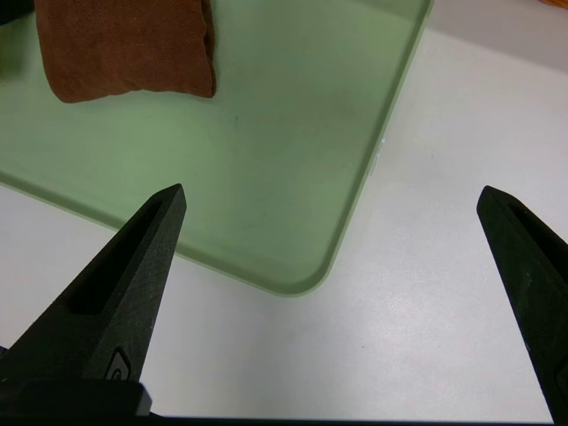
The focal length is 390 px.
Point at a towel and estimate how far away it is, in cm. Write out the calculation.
Pixel: (124, 46)
Edge pixels: (41, 51), (214, 47)
Span in pixels = √((214 − 41)² + (51 − 47)²) = 173 px
Physical span ≈ 11.7 cm
Distance from the camera = focal length × physical span / span in pixels = 390 × 11.7 / 173 = 26.4 cm
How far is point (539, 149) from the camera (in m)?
0.284
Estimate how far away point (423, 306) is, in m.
0.299
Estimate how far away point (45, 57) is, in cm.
26.5
